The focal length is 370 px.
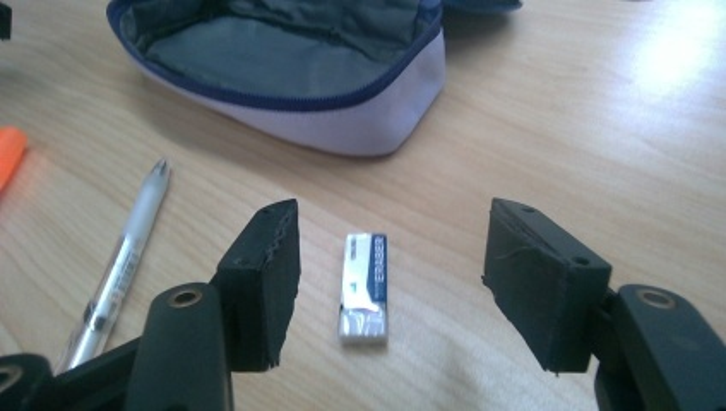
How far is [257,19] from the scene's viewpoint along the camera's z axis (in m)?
0.29

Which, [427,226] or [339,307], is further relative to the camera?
[427,226]

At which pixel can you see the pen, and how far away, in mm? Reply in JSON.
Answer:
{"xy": [124, 257], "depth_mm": 164}

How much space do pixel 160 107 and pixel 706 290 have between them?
11.96 inches

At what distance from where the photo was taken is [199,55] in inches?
10.35

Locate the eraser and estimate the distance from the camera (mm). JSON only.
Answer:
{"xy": [365, 288], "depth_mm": 142}

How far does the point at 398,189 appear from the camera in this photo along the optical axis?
0.19 metres

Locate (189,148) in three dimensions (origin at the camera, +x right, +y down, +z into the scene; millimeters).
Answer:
(-102, -33, 219)

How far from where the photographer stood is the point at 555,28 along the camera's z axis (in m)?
0.27

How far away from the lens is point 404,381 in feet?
0.43

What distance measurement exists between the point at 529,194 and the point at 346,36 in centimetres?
16.9

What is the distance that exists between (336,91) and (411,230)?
0.11 m

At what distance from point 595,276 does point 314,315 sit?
0.11m

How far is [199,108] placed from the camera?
9.55 inches

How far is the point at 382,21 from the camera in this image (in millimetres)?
249

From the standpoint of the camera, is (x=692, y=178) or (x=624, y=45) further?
(x=624, y=45)

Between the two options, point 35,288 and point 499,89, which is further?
point 499,89

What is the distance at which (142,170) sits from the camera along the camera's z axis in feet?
0.69

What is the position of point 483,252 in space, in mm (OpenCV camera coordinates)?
(52, 21, 160)
